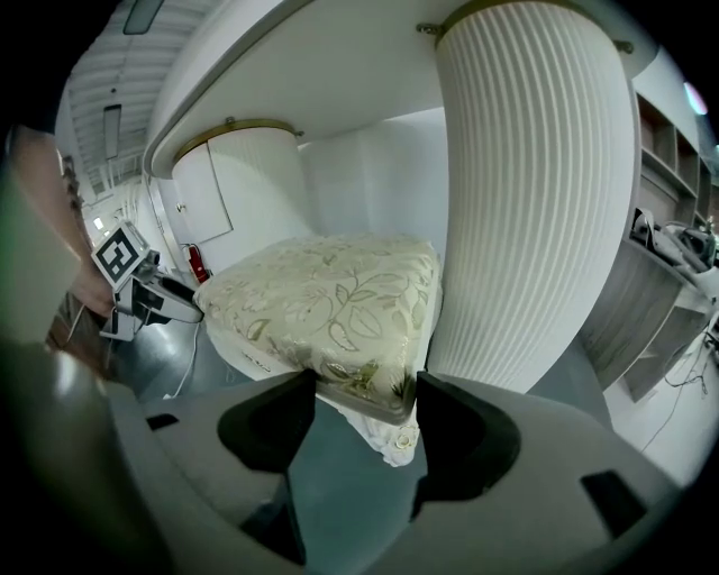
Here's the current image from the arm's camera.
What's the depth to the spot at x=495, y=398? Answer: 2.1 inches
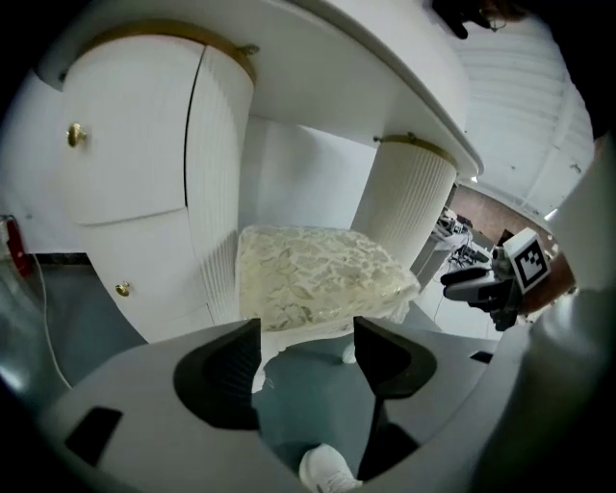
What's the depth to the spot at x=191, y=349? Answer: 1.6 inches
